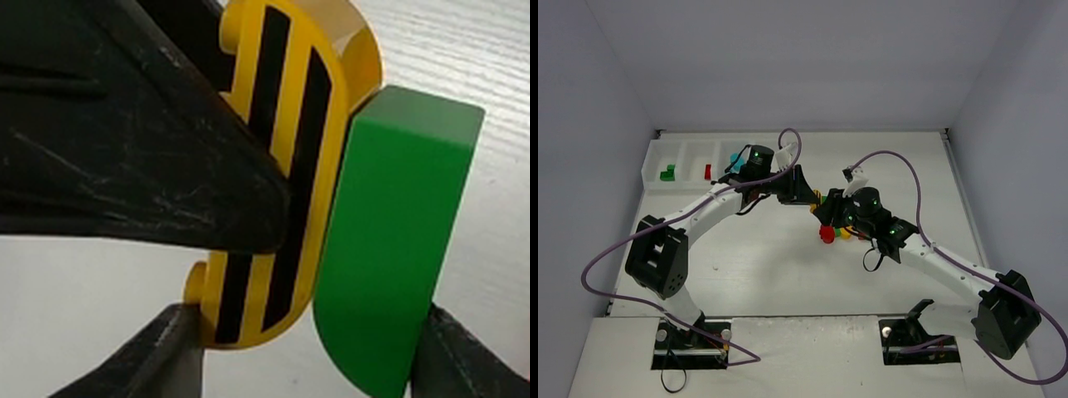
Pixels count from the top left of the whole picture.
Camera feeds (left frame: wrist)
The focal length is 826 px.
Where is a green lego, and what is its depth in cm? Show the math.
Pixel: (395, 244)
Opposite edges: (347, 377), (425, 93)
Size in the image = sqrt((425 - 347)^2 + (377 - 93)^2) = 295 px
Physical size ≈ 4.9 cm
Depth = focal length * physical size / size in the image = 826 * 4.9 / 295 = 13.7 cm
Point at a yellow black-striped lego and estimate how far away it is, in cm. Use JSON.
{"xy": [293, 161], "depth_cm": 13.0}
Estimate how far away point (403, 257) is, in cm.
12.9
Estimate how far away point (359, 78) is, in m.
0.13
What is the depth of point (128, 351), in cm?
11.9
